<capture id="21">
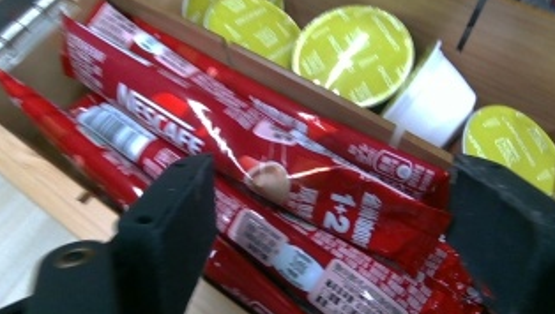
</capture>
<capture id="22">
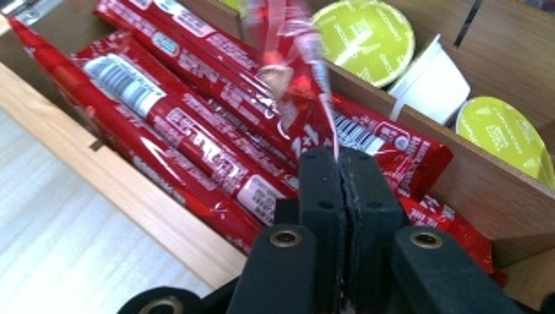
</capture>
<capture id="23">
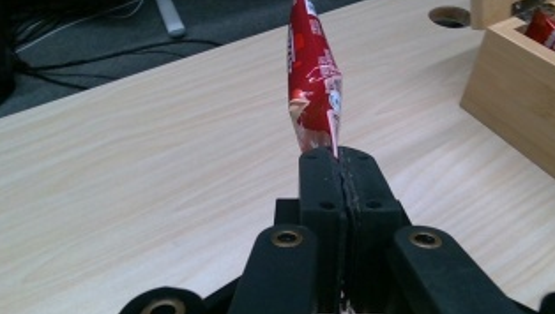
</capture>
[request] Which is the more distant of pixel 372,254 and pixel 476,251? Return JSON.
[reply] {"result": "pixel 476,251"}
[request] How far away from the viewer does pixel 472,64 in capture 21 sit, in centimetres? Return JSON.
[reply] {"result_cm": 16.6}
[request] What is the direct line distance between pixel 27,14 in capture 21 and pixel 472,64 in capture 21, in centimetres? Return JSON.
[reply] {"result_cm": 18.9}
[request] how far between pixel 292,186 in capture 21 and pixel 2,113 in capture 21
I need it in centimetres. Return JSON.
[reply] {"result_cm": 12.1}
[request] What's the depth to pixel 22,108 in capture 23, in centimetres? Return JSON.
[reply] {"result_cm": 147.4}
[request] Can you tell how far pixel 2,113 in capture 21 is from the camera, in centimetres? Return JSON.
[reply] {"result_cm": 15.4}
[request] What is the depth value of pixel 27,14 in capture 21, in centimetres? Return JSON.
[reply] {"result_cm": 16.1}
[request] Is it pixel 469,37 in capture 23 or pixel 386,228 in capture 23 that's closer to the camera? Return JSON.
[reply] {"result": "pixel 386,228 in capture 23"}
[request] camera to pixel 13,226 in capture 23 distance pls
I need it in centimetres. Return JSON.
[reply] {"result_cm": 27.7}
